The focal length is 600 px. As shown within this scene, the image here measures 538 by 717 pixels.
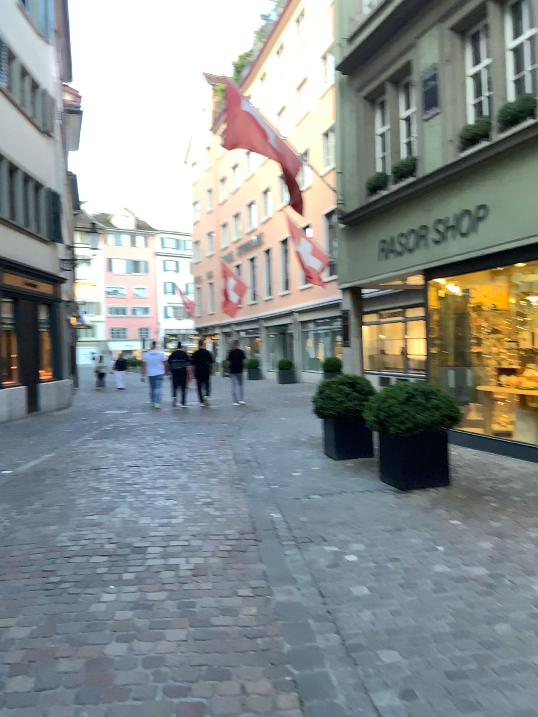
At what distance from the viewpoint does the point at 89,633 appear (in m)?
2.75

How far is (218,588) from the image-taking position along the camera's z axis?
330cm

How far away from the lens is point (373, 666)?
2.50 m

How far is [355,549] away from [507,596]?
40.9 inches

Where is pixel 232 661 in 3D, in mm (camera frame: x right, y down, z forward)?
(-150, 1321, 2543)

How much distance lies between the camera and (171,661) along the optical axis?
8.29ft

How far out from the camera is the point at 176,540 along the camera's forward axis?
4062mm

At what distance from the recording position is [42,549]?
390 centimetres

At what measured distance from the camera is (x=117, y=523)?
4.40 metres

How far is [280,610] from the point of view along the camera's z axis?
304 cm

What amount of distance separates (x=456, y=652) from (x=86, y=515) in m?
2.99

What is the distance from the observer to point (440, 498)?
5.00 m

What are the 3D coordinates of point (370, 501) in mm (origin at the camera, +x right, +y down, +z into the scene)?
(841, 1242, 4926)

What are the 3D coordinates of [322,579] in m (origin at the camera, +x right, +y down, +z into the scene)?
(0.31, 1.32, 3.43)
